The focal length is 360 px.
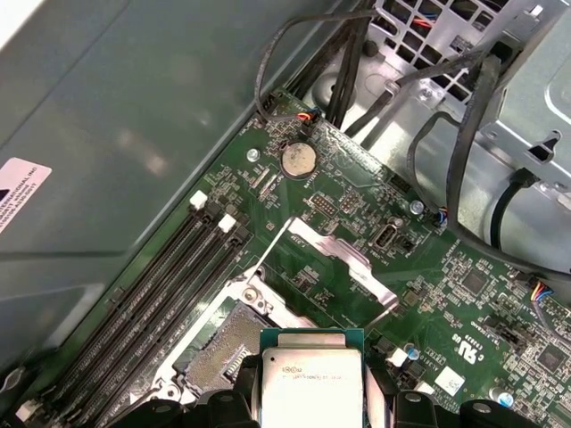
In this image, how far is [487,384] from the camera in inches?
7.69

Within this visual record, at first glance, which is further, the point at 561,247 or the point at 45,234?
the point at 561,247

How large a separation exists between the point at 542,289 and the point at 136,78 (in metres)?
0.210

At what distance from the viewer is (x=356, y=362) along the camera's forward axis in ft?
0.487

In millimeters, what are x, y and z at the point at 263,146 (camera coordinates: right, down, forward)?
(-12, -43, 212)

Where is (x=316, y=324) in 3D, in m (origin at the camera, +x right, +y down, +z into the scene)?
(0.018, 0.060, 0.201)

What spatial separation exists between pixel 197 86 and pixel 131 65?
42mm

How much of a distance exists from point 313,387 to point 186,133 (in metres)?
0.127

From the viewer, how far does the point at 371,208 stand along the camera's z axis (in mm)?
206

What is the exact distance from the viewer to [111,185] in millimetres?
143

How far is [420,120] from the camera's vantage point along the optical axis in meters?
0.224

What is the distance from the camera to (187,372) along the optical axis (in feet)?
0.655

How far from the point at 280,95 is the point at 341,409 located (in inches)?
6.70

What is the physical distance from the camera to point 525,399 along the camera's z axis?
19.4 cm

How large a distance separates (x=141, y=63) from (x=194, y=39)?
2.5 centimetres

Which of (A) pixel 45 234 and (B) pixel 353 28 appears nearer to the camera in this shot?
(A) pixel 45 234

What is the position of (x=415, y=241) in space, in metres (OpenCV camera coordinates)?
(0.076, 0.013, 0.204)

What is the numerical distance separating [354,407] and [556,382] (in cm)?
13.2

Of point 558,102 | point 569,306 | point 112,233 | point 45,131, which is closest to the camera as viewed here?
point 45,131

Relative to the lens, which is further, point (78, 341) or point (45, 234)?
point (78, 341)

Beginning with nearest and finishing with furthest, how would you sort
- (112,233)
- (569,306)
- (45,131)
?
(45,131), (112,233), (569,306)

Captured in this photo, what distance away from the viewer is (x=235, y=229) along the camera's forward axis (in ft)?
0.664

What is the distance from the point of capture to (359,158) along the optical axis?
0.683 ft
